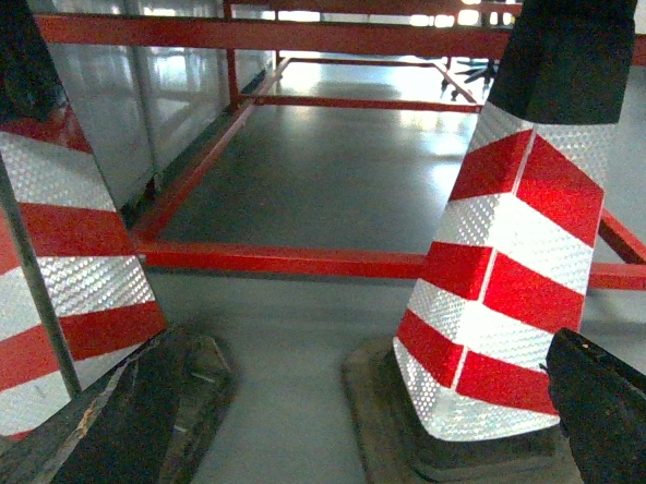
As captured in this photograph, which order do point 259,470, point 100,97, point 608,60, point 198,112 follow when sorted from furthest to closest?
point 198,112, point 100,97, point 259,470, point 608,60

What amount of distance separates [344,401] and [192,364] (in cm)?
25.9

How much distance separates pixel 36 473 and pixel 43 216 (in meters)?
0.45

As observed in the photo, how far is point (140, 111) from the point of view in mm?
1175

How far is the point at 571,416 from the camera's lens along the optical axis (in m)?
0.09

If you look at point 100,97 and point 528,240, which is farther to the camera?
point 100,97

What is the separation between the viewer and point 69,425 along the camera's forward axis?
0.225 feet

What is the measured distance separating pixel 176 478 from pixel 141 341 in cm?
18.3

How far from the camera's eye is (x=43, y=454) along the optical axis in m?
0.06

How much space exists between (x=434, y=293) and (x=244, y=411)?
0.37 meters

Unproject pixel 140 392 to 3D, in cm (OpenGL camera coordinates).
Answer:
(-3.3, -2.7, -7.9)

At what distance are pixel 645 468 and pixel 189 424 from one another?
64.4cm

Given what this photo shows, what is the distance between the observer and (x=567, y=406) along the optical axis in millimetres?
94

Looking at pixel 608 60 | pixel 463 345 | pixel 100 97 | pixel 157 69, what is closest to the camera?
pixel 608 60

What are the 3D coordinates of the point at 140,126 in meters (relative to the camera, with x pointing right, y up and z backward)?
(-0.484, 0.306, -1.178)

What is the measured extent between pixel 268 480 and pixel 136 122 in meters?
0.94

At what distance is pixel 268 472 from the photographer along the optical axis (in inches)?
24.73

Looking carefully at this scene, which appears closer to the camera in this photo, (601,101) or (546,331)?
(601,101)

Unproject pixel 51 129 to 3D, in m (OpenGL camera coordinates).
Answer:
(-0.272, 0.114, -0.446)

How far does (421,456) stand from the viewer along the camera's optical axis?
60.2cm

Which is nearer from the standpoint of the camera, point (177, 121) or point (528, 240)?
point (528, 240)

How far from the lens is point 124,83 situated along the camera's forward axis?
1.09 metres

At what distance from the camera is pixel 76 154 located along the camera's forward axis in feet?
1.57
